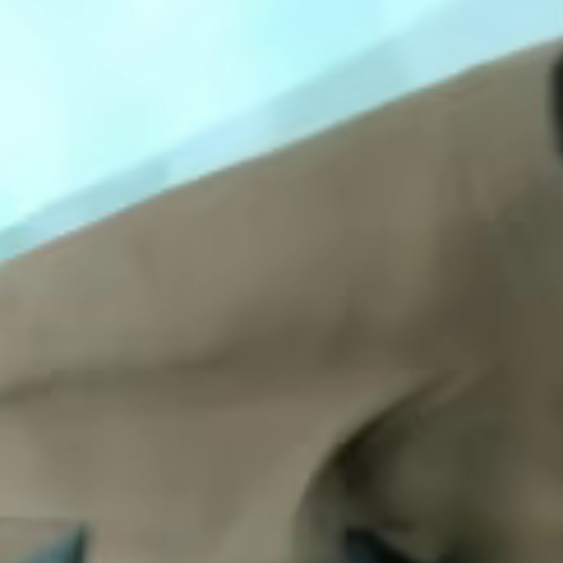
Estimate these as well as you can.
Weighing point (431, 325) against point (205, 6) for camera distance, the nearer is point (431, 325).
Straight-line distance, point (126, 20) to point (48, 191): sixty-seven millimetres.
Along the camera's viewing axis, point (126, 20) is two hundred seventy-nine millimetres out.
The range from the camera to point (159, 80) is two hundred seventy-seven millimetres.
